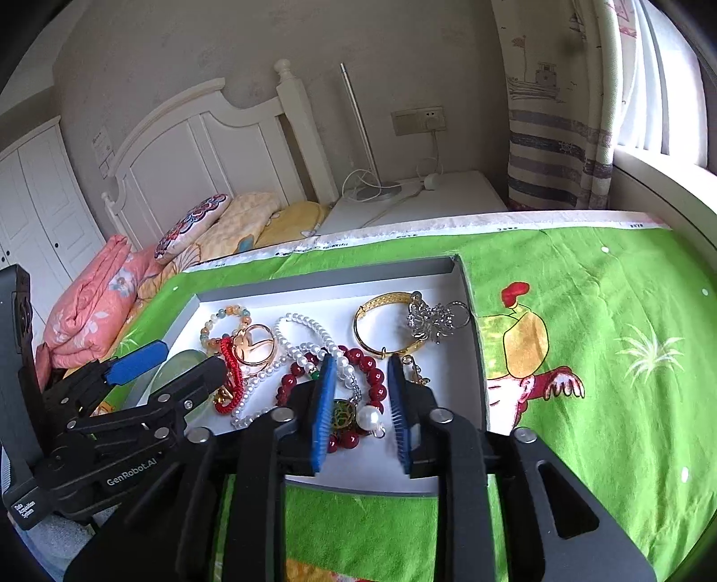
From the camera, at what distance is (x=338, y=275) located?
0.240m

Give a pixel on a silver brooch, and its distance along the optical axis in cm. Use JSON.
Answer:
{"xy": [433, 319], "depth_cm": 18.2}

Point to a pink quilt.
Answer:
(90, 305)

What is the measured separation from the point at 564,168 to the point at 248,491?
2.408 ft

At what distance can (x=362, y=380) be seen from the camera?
0.578ft

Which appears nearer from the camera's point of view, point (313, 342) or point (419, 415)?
point (419, 415)

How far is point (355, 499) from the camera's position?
121 millimetres

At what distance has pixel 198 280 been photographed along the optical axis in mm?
392

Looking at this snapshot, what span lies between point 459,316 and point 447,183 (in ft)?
2.445

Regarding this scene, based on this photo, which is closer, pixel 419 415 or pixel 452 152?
pixel 419 415

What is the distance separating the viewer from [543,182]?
0.512 metres

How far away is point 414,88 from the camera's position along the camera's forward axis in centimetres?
70.2

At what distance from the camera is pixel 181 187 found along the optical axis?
103.8 cm

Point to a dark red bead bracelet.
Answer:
[372, 365]

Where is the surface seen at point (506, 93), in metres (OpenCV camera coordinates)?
(0.478, -0.668, 0.631)

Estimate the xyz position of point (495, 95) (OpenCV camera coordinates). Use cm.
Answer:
(44.4, -66.0, 64.8)

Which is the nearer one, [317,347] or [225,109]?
[317,347]

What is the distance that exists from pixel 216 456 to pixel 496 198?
778 mm

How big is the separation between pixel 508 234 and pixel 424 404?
0.247 m

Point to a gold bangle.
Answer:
[381,323]

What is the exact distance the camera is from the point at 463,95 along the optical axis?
68.0cm

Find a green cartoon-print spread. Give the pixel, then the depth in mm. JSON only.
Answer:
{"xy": [583, 336], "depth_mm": 147}

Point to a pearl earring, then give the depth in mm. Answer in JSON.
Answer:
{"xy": [370, 417], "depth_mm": 144}
